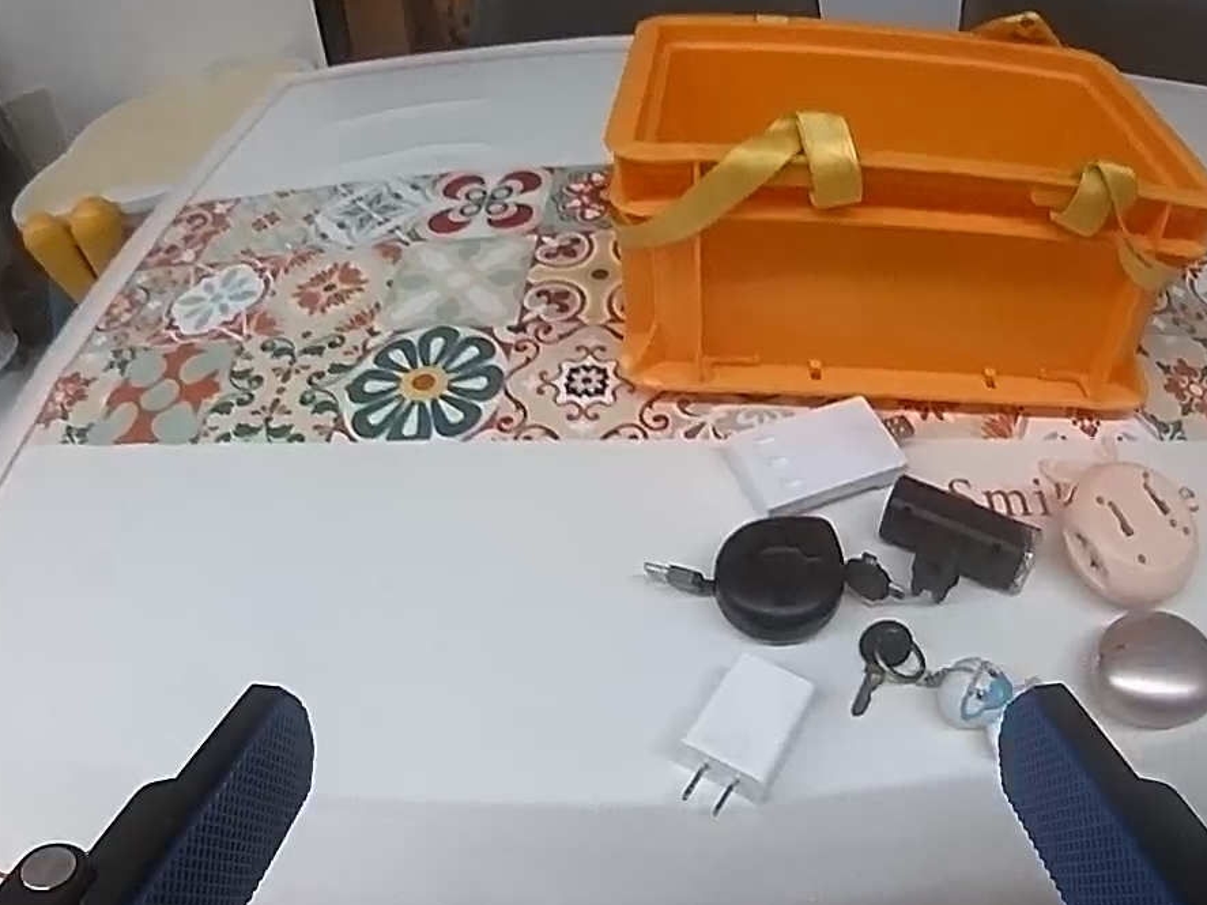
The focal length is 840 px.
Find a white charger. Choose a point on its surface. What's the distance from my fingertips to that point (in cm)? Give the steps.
Where the fingertips would meet: at (654, 674), depth ≈ 13.1 cm
White charger: at (745, 731), depth ≈ 29.5 cm
Forward = object depth - fingertip depth = 29.5 - 13.1 = 16.4 cm
Right of the fingertips ≈ 3.3 cm
Down from the fingertips ≈ 6.6 cm
Straight-line distance = √(forward² + right² + down²) = √(16.4² + 3.3² + 6.6²) = 18.0 cm
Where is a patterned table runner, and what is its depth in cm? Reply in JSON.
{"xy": [419, 308], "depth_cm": 50.9}
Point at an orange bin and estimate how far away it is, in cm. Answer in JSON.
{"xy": [940, 289], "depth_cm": 38.5}
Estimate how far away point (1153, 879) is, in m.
0.07
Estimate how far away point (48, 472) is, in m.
0.42
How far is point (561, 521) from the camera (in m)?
0.39
